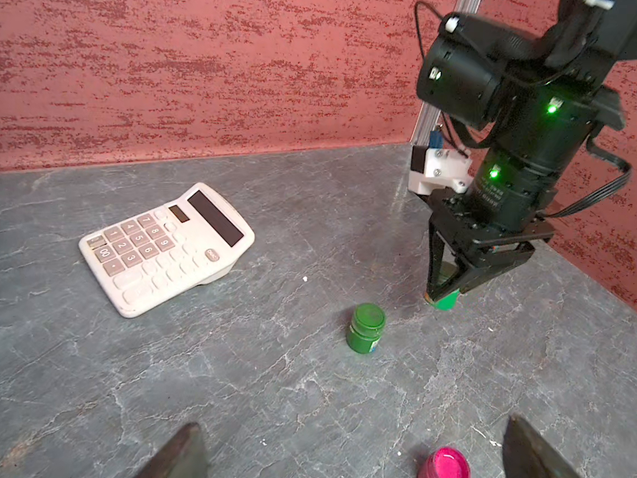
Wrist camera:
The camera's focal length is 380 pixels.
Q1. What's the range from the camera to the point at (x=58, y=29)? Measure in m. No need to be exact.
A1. The distance between the lens and the point at (x=58, y=29) is 0.47 m.

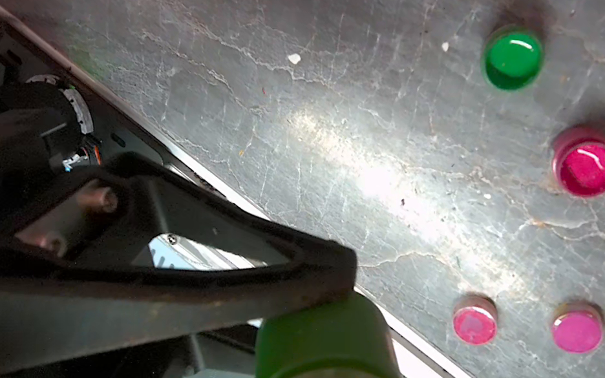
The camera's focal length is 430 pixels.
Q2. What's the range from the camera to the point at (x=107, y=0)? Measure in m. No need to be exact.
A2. The distance between the lens and the point at (x=107, y=0) is 0.35 m.

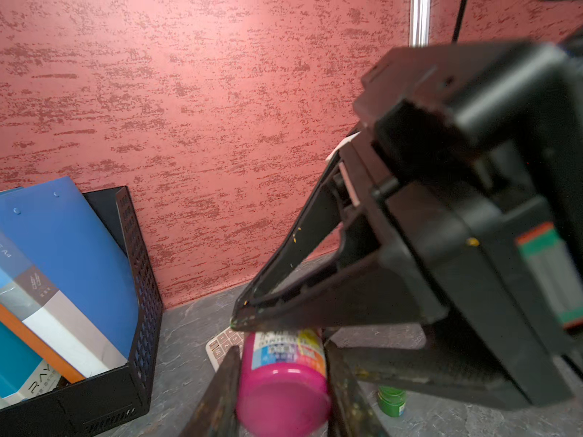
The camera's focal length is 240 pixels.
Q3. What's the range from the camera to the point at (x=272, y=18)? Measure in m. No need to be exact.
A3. The distance between the lens and the point at (x=272, y=18) is 0.53 m.

